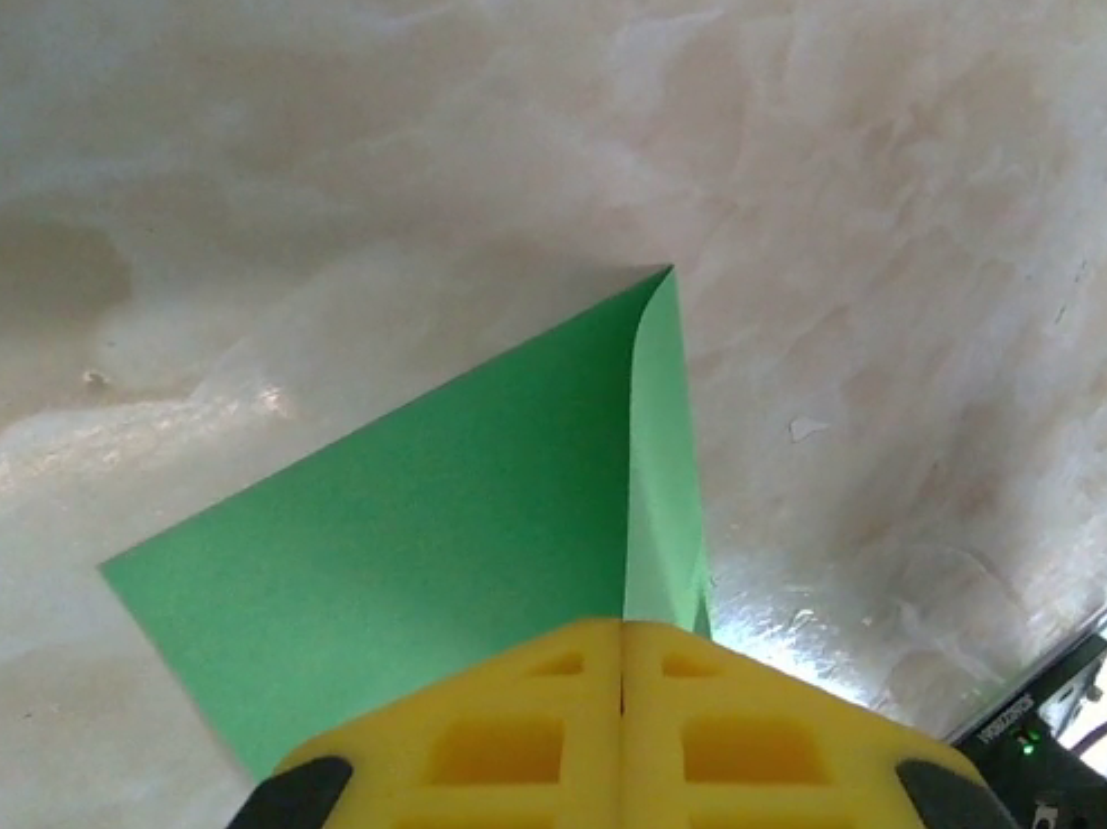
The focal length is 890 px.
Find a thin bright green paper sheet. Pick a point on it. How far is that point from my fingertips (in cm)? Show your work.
Where the fingertips would meet: pixel (622, 665), depth ≈ 9.4 cm
Thin bright green paper sheet: pixel (523, 503), depth ≈ 15.5 cm
Ahead = object depth - fingertip depth = 15.5 - 9.4 = 6.1 cm
Right of the fingertips ≈ -1.7 cm
Down from the fingertips ≈ -0.6 cm
Straight-line distance = √(ahead² + right² + down²) = √(6.1² + (-1.7)² + (-0.6)²) = 6.4 cm
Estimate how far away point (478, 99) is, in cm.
11.9
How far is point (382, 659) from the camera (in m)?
0.151
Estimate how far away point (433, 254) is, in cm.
12.5
